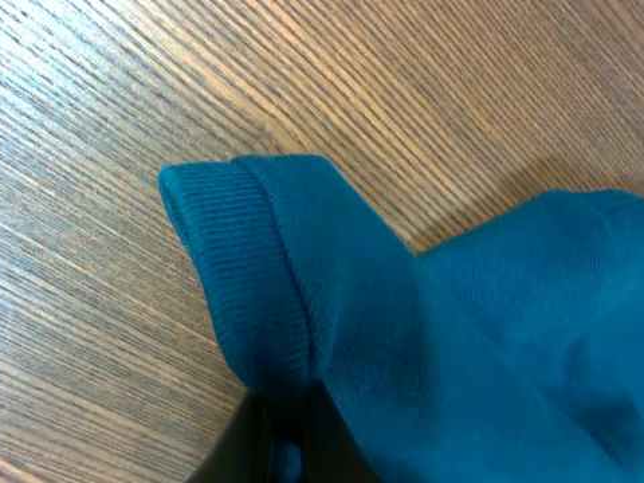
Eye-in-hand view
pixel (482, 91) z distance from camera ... 15 cm
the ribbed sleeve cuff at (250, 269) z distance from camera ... 10 cm
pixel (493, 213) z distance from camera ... 16 cm
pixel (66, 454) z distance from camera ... 13 cm
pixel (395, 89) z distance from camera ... 14 cm
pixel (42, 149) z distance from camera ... 11 cm
